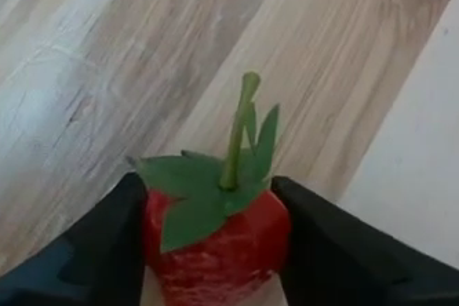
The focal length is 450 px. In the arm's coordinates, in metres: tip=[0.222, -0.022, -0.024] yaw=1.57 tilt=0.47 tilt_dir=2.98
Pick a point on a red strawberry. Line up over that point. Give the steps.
Red strawberry: at (215, 244)
Going straight down, the gripper lands at: (207, 199)
Error right in the image ~ -0.003 m
Error up in the image ~ -0.006 m
Image right, in the arm's axes = (cos(yaw), sin(yaw)) = (cos(1.57), sin(1.57)) = (0.001, 1.000)
Image up, in the arm's axes = (-sin(yaw), cos(yaw)) = (-1.000, 0.001)
Move = error right * image right + error up * image up = -0.003 * (0.001, 1.000) + (-0.006) * (-1.000, 0.001) = (0.006, -0.003) m
New position = tip + move = (0.222, -0.022) + (0.006, -0.003) = (0.228, -0.025) m
Length of the move = sqrt(0.006**2 + (-0.003)**2) = 0.007 m
Lined up to begin with (within 0.02 m)? 0.007 < 0.02, so yes
